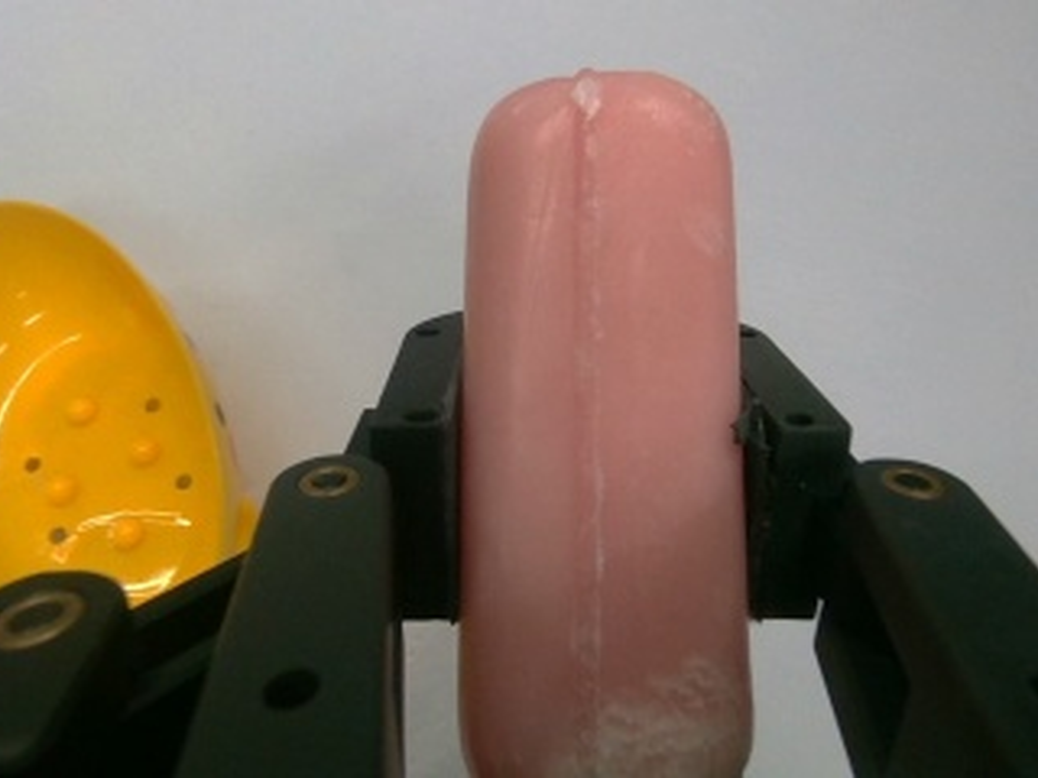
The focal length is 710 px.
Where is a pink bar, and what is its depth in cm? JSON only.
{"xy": [604, 672], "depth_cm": 7.3}
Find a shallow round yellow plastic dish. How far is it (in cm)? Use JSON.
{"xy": [40, 461], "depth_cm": 17.8}
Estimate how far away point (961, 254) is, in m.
0.262
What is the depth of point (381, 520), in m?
0.071
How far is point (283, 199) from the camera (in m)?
0.238
